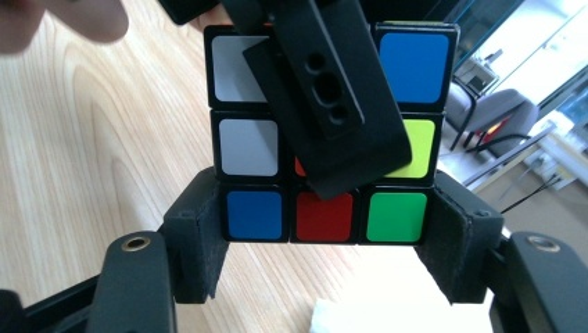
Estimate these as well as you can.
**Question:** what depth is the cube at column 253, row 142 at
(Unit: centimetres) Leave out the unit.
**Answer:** 7.4

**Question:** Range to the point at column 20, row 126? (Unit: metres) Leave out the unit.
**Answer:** 0.162

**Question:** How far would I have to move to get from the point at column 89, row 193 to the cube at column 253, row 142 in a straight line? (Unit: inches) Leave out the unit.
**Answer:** 5.1

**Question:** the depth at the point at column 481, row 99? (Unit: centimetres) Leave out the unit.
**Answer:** 282.4

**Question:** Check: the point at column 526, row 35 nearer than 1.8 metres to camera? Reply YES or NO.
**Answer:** NO

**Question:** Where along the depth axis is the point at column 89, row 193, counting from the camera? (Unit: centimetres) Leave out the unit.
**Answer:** 15.7

